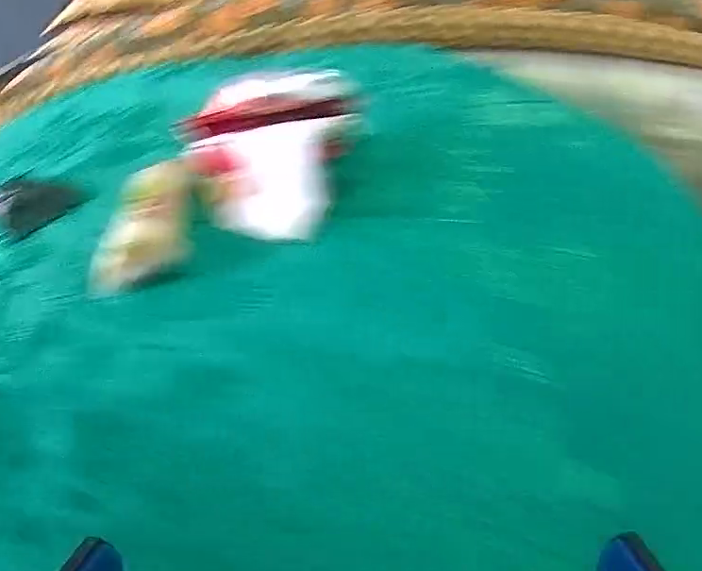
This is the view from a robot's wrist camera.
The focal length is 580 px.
Operator: depth check: the spot at (528, 44) beyond the spot at (663, 306)?
Robot: Yes.
Operator: Can you tell how far the spot at (111, 346) is from the camera (cm)? Digits only.
Robot: 21.8
Operator: Along the viewing direction, how far away is the spot at (420, 100) (cm)? Digits only.
Robot: 38.3
